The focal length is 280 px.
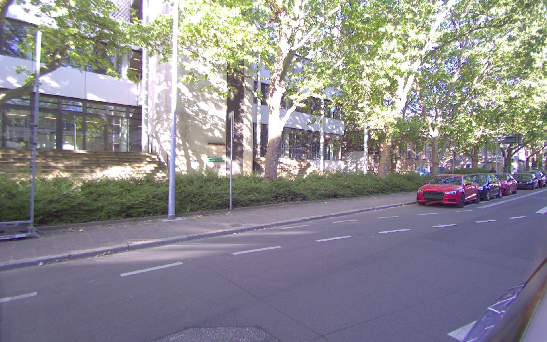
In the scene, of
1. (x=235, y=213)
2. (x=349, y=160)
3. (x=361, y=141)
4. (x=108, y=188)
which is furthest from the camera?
(x=349, y=160)

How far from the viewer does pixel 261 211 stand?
9.36 metres

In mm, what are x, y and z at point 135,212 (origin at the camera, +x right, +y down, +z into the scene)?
(-3637, 1171, 7641)

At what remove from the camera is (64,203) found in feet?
22.0

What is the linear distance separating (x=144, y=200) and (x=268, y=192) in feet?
14.5

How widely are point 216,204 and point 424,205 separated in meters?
9.36

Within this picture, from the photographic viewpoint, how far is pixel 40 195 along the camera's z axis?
670 cm

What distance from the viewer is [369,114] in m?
17.1

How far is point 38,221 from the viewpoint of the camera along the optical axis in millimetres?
6446

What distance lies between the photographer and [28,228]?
6.04 m

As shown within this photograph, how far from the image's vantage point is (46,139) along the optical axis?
64.3 feet

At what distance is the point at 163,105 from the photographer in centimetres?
1650

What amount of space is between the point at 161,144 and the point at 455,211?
14.9 m

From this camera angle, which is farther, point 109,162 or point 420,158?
point 420,158

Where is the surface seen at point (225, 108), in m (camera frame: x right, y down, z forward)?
(-2.88, -3.75, 18.49)

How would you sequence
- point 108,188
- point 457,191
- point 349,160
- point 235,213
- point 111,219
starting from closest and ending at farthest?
point 111,219 < point 108,188 < point 235,213 < point 457,191 < point 349,160

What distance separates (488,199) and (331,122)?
1960cm

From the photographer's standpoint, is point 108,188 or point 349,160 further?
point 349,160

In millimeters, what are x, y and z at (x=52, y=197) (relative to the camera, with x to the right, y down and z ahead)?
(-5136, 681, 6689)

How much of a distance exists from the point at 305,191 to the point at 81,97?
15.1 m

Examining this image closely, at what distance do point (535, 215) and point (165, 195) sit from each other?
12188mm

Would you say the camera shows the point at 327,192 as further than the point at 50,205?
Yes

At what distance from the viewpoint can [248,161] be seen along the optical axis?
19.8 m
